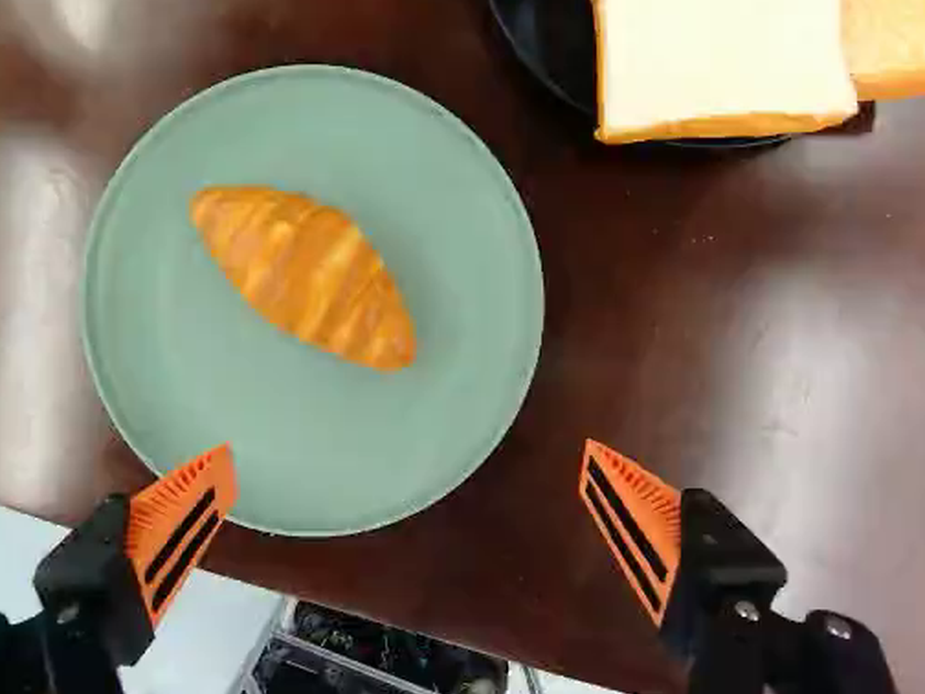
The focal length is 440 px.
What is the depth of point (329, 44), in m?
0.252
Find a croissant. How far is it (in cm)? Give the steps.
Pixel: (290, 254)
Opposite edges: (225, 186), (405, 367)
Apparent span = sqrt((405 - 225)**2 + (367 - 186)**2) = 255 px
Real span ~ 13.2 cm
Depth = focal length * real span / apparent span = 440 * 13.2 / 255 = 22.8 cm
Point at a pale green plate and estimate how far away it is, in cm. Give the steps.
Pixel: (344, 448)
Opposite edges: (116, 172), (509, 423)
Apparent span = sqrt((509 - 116)**2 + (423 - 172)**2) = 466 px
Real span ~ 26.0 cm
Depth = focal length * real span / apparent span = 440 * 26.0 / 466 = 24.5 cm
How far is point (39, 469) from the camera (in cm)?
27.6
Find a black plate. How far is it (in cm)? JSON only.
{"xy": [544, 17], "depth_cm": 23.6}
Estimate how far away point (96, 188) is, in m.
0.264
